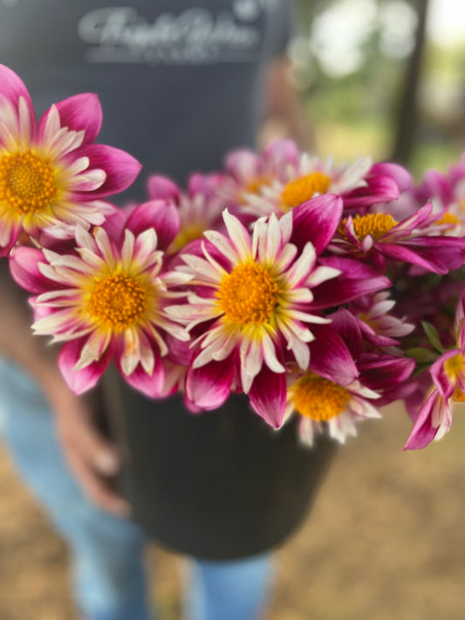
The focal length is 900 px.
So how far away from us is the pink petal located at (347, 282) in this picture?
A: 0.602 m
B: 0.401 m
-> B: 0.401 m
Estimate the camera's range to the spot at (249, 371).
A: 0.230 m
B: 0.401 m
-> B: 0.401 m
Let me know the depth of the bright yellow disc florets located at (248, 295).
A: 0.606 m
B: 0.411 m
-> B: 0.411 m
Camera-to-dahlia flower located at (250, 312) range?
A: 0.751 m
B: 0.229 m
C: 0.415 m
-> C: 0.415 m
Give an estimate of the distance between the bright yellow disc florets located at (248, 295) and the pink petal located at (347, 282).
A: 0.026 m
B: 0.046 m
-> B: 0.046 m
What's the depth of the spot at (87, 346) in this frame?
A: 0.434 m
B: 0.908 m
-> A: 0.434 m
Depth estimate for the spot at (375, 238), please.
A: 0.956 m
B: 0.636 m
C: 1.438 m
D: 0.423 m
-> D: 0.423 m
